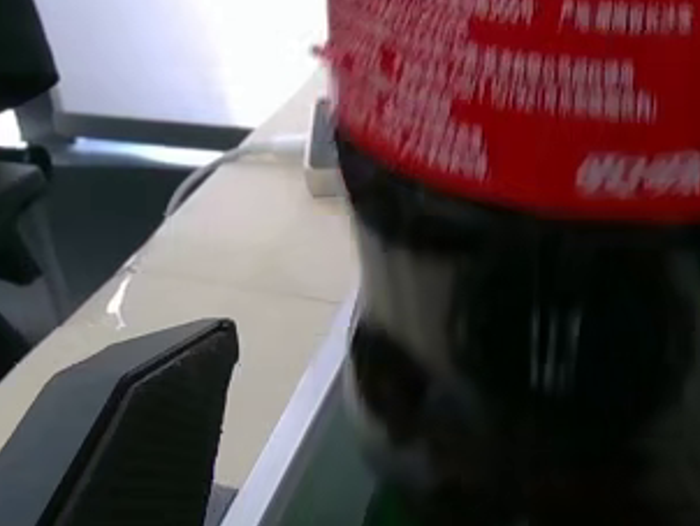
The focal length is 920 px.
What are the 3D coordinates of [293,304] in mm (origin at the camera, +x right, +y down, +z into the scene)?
(-19, 15, 328)

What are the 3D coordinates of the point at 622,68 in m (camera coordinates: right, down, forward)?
(0.021, -0.015, 0.069)

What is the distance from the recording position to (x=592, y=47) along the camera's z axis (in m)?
0.068

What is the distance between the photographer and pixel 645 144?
72 millimetres

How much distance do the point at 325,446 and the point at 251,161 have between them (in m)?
0.280

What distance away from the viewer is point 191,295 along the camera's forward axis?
0.341m

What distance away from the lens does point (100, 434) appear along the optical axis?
0.073 meters

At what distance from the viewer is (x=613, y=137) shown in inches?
2.83

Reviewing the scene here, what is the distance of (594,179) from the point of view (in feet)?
0.244

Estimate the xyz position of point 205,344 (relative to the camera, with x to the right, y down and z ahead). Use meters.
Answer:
(-0.014, 0.008, 0.095)

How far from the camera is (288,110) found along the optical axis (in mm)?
483

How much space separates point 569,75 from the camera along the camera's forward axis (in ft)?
0.229

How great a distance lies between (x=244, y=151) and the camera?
43.5 cm

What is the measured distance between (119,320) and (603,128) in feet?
0.923

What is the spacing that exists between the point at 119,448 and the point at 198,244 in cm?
30.2
